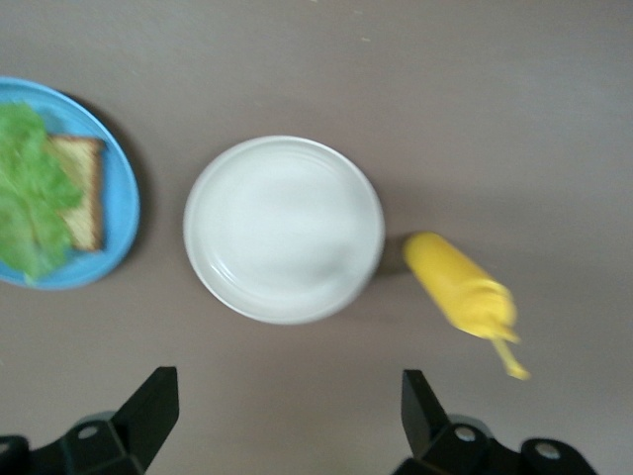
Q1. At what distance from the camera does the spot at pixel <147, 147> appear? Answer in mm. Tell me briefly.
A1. Its depth is about 375 millimetres.

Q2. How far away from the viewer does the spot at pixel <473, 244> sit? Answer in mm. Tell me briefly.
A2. Depth: 427 millimetres.

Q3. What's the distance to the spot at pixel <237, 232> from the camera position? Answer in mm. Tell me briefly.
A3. 400 millimetres, roughly.

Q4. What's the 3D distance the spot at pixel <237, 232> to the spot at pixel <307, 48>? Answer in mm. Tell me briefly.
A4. Close to 191 millimetres.

